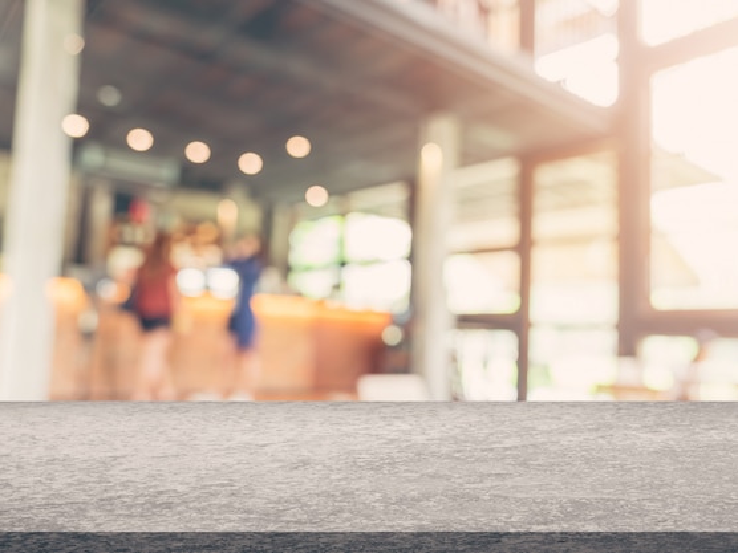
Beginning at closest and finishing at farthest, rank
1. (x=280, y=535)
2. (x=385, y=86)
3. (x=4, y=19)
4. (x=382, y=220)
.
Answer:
1. (x=280, y=535)
2. (x=4, y=19)
3. (x=385, y=86)
4. (x=382, y=220)

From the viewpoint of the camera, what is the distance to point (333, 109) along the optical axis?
23.9 feet

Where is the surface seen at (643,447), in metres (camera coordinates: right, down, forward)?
(0.45, 0.28, 1.14)

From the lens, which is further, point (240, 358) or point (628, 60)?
point (628, 60)

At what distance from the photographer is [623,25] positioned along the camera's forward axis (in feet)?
24.3

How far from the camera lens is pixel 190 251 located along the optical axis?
1025 cm

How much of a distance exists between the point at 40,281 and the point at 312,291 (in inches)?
281

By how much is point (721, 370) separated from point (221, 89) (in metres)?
5.34

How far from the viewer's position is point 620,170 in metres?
7.29

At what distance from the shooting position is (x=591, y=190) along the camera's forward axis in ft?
26.6

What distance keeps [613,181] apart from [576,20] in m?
1.88

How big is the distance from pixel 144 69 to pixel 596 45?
15.7ft

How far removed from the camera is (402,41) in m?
5.51

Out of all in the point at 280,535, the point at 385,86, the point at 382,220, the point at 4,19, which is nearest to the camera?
the point at 280,535

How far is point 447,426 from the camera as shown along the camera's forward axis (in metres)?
1.26

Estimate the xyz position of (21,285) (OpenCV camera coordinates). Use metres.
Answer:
(-2.35, 0.06, 4.68)

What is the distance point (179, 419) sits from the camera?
1250 mm

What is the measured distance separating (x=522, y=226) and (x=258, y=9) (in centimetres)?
405

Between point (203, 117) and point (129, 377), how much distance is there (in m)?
3.01

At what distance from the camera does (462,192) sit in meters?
9.83

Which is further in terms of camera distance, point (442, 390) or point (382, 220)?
point (382, 220)

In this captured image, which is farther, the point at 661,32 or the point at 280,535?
the point at 661,32

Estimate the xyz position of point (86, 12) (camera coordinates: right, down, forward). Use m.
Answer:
(-2.17, -2.03, 5.34)
